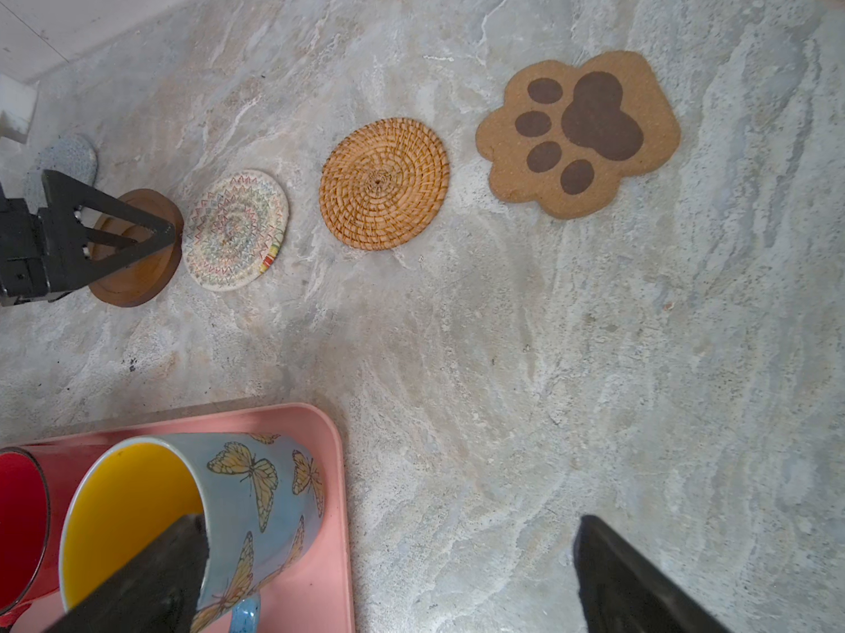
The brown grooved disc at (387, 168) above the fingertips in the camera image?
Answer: yes
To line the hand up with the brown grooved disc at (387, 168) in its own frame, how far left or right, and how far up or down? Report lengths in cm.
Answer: right by 0.9cm, then up by 5.4cm
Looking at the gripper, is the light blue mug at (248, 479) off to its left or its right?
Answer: left
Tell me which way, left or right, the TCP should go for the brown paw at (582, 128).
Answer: right
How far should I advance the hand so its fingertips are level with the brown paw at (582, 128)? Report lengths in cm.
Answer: approx. 22.7cm
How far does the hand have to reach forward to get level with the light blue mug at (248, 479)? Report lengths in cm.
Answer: approx. 7.5cm
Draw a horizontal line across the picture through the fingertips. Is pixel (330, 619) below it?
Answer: yes
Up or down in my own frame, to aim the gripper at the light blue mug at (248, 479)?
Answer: down
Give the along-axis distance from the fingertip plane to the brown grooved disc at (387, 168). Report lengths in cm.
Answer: approx. 26.1cm
